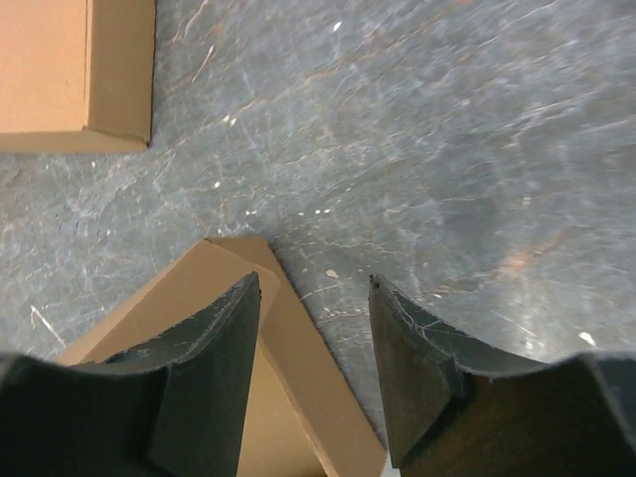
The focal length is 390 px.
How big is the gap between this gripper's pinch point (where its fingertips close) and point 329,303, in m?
0.139

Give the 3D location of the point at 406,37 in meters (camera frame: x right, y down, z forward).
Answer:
(0.059, -0.134, 0.254)

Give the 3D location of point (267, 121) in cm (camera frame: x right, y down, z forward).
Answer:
(-3.9, -9.1, 29.9)

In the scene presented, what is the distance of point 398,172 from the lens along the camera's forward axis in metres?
0.261

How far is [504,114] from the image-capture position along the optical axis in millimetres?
234

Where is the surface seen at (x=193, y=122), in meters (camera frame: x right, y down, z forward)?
(-0.106, -0.099, 0.328)

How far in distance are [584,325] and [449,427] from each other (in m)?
0.208

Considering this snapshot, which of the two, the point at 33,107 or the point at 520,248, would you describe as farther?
the point at 33,107

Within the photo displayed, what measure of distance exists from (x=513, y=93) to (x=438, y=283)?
0.125 meters

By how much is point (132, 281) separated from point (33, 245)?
0.154 m

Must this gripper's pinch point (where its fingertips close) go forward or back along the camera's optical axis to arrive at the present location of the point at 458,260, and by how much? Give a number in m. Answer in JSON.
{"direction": "forward", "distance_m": 0.099}

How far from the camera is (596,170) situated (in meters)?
0.217

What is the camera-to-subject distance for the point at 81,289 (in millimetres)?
395

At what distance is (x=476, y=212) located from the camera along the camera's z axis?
0.243 meters

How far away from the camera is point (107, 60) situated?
0.977ft

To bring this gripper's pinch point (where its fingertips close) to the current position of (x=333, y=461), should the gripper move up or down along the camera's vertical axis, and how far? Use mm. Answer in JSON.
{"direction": "down", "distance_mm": 113}

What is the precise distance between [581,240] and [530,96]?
90 millimetres

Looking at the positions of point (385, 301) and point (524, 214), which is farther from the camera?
point (524, 214)

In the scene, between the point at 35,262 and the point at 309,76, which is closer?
the point at 309,76

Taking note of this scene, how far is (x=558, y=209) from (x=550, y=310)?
0.197 ft

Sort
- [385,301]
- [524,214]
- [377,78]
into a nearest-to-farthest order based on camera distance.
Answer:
[385,301], [524,214], [377,78]

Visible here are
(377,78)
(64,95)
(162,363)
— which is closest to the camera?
(162,363)

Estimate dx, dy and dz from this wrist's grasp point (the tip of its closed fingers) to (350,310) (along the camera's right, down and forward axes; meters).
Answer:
(0.025, 0.034, 0.130)

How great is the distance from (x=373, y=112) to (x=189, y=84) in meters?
0.165

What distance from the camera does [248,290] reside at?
0.408ft

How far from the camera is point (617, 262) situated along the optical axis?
21.5 centimetres

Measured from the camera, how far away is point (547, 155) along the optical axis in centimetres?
22.6
